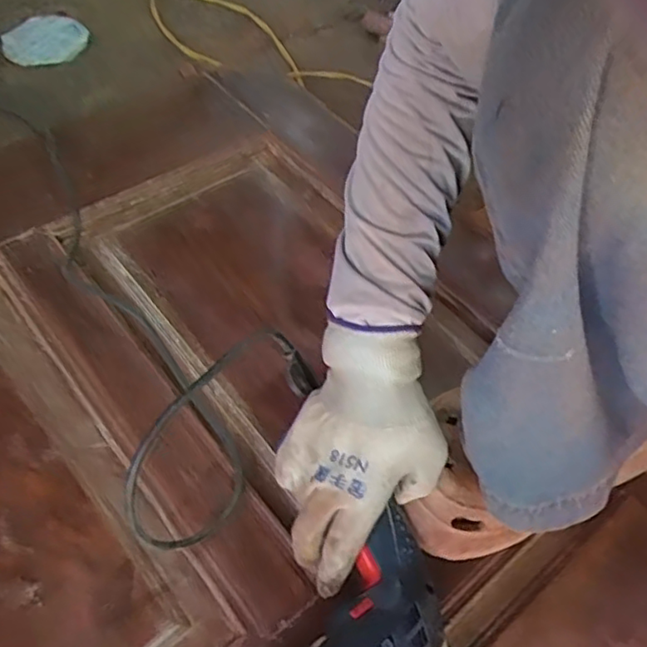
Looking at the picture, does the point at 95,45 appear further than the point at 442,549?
Yes

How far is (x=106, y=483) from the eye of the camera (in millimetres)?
494

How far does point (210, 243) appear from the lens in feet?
2.122

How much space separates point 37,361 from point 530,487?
1.409ft

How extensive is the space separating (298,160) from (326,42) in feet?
1.608

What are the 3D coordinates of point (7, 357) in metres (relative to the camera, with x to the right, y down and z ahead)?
(-0.285, 0.030, 0.551)

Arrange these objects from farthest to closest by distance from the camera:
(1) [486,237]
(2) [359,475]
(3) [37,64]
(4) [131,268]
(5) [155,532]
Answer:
(3) [37,64], (1) [486,237], (4) [131,268], (5) [155,532], (2) [359,475]

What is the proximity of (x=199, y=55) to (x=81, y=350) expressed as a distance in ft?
2.321

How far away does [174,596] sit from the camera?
45.0 centimetres

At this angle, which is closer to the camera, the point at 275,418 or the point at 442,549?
the point at 442,549

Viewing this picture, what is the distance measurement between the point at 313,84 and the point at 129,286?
57.3 centimetres

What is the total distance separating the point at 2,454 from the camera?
492 millimetres

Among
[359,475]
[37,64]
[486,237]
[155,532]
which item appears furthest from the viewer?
[37,64]

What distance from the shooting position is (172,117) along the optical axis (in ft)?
2.373

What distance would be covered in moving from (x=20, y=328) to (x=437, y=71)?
0.443m

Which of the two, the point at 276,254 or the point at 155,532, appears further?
the point at 276,254

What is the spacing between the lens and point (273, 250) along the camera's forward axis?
0.646 m

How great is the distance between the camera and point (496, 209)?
267 millimetres

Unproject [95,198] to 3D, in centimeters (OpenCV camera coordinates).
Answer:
(-24.9, -13.6, 66.4)

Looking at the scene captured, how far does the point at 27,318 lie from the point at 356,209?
1.180ft

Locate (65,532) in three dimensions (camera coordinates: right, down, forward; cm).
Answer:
(-19.4, 15.7, 46.2)

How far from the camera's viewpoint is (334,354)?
395 mm

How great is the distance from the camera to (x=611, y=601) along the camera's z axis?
464 mm
